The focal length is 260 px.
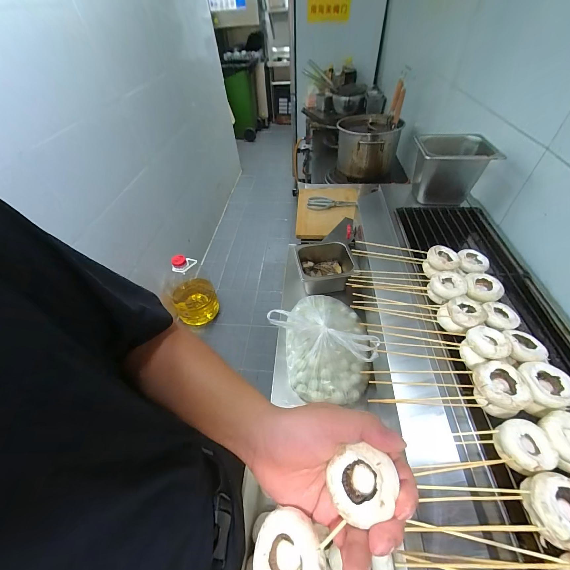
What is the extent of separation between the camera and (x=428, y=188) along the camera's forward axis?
653mm

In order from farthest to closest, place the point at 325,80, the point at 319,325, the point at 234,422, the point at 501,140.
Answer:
the point at 325,80, the point at 501,140, the point at 319,325, the point at 234,422

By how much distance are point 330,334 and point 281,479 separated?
15.97 inches

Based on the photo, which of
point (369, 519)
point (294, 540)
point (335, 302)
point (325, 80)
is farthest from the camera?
point (325, 80)

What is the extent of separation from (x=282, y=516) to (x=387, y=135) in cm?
128.6

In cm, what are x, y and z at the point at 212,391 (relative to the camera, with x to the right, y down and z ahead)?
(-7.6, 11.1, 27.5)

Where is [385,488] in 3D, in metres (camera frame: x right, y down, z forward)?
(0.069, 0.140, 0.181)

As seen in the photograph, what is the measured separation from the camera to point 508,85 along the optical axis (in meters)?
1.19

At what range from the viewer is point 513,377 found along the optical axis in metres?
0.34

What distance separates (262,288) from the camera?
1832 mm

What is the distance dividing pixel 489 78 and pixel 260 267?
62.18 inches

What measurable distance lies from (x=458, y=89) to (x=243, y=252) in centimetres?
163.9

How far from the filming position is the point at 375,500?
18.1 centimetres

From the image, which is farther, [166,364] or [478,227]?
[478,227]

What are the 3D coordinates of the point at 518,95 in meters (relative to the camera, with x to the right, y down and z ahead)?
(1.098, -0.890, 1.236)

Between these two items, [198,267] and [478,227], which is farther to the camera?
[198,267]

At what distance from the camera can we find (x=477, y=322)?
38.6 cm

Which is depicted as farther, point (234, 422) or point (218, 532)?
point (218, 532)

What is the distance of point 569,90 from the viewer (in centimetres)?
120.4

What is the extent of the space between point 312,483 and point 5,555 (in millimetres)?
302

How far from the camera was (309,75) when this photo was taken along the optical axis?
1931 mm

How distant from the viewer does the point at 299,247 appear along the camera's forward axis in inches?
32.49

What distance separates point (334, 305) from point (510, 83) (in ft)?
4.57
